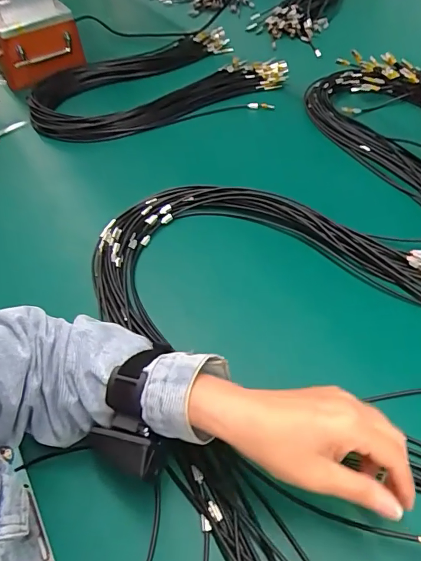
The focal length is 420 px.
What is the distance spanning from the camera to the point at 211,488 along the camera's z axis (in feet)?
1.196

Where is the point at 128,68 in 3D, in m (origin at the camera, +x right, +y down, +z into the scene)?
(-0.179, -0.462, 0.917)

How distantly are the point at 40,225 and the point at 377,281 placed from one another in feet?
2.187

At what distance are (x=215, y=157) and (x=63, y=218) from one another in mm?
329

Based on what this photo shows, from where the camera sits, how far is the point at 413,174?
0.628m

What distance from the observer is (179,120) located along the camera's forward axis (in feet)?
2.564

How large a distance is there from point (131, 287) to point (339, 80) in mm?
592

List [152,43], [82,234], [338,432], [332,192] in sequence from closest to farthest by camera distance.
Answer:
[338,432] < [332,192] < [82,234] < [152,43]

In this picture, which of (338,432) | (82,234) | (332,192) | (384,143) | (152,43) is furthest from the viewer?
(152,43)

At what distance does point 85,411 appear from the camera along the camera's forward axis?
1.177ft

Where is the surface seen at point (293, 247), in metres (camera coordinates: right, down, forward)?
(0.109, -0.043, 0.554)

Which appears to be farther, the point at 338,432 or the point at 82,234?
the point at 82,234

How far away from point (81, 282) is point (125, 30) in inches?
26.29

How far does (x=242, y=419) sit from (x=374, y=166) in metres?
0.512

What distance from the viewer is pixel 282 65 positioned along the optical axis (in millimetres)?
884

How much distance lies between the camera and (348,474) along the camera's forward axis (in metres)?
0.277

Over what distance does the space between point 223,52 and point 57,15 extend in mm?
358

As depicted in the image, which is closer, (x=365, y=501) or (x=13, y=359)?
(x=365, y=501)

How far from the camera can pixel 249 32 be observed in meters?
1.035

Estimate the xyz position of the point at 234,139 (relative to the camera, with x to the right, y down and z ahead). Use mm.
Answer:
(46, -267, 802)

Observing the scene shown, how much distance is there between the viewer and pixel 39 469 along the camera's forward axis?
389mm

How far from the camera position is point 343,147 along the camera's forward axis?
0.697m

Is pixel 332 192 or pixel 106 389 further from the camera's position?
pixel 332 192
